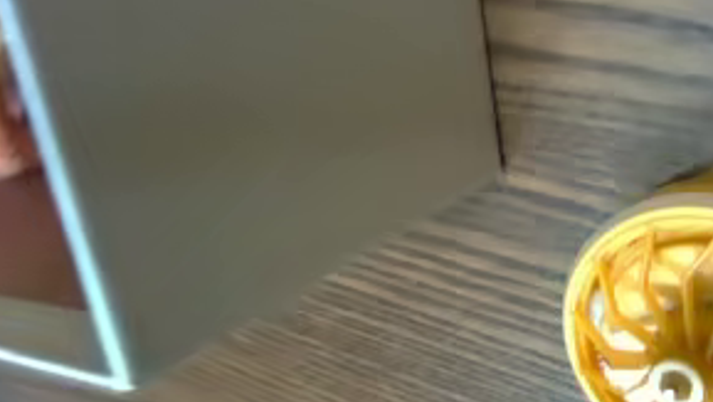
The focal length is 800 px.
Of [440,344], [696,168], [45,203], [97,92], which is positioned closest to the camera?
[97,92]

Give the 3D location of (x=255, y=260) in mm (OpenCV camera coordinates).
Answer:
(-14, 9, 116)

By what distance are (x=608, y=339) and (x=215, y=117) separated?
2.97 inches

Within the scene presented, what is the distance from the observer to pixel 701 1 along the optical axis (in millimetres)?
132

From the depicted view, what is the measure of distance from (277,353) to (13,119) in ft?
0.34

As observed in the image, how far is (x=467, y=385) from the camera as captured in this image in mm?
193

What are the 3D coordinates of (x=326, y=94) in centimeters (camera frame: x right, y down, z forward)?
(-0.4, -1.6, 12.7)

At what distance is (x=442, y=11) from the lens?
150mm

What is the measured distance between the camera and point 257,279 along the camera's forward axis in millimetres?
117

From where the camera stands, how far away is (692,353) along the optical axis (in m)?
0.12

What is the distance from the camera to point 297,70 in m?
0.12

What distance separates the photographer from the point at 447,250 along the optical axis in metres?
0.18

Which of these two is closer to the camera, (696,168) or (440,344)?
(696,168)

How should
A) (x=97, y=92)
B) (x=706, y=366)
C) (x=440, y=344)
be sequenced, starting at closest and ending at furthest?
(x=97, y=92) < (x=706, y=366) < (x=440, y=344)

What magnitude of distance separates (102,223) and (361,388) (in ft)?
0.44

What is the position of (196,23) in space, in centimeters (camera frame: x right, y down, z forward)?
(-2.0, -2.2, 10.8)

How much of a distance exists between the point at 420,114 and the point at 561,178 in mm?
34

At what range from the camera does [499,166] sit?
167 millimetres

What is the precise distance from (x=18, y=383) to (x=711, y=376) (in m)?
0.32

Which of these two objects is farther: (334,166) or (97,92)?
(334,166)

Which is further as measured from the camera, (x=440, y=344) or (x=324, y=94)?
(x=440, y=344)

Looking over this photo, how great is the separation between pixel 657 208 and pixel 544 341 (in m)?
0.06

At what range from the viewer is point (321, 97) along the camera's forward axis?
4.96 inches
